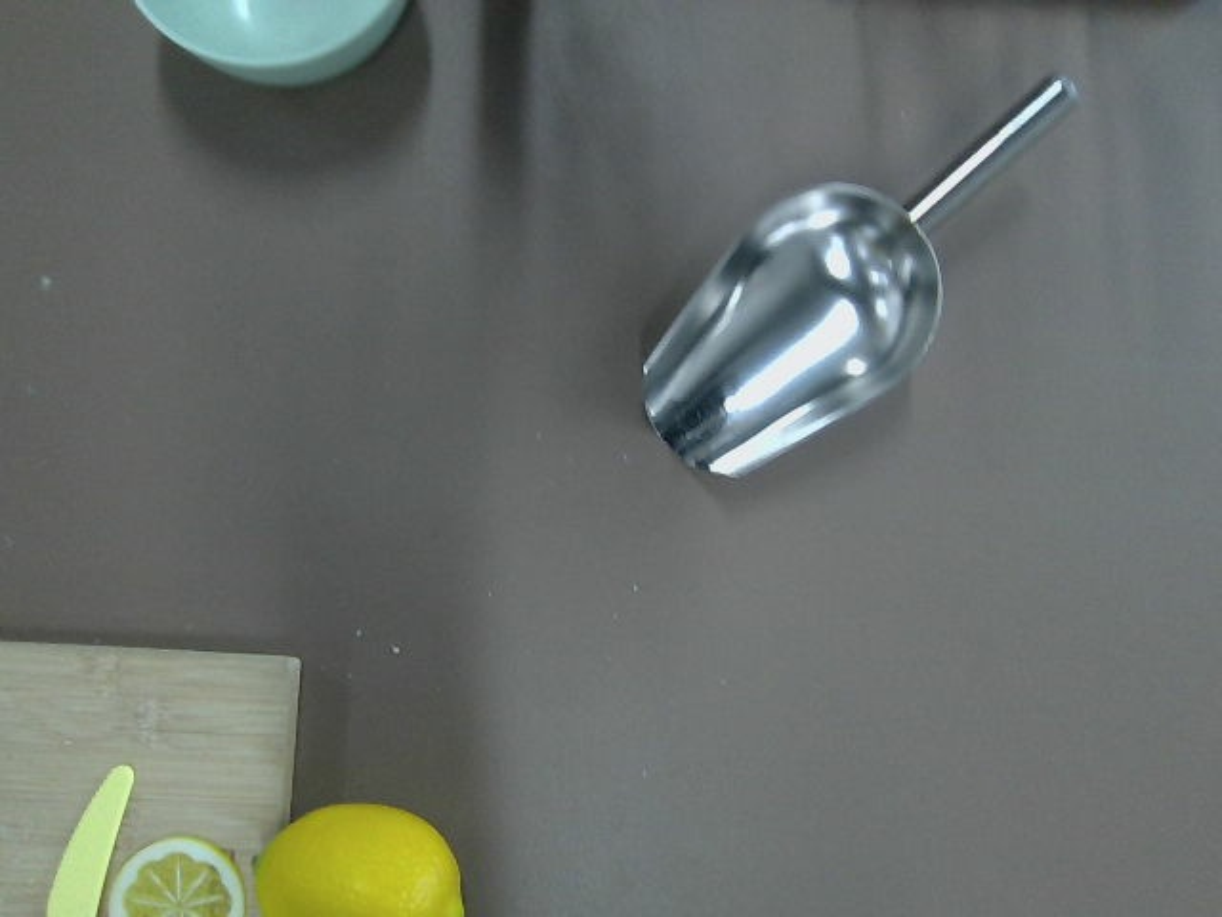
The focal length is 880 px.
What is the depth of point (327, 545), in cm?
42.7
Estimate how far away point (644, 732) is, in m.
0.42
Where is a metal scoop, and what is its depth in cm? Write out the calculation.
Position in the image: (816, 314)
Edges: (682, 457), (999, 120)
Span in pixels = sqrt((999 - 682)^2 + (457 - 120)^2) = 463 px
True span ≈ 22.7 cm
Depth = focal length * true span / span in pixels = 880 * 22.7 / 463 = 43.1 cm
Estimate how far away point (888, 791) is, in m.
0.42
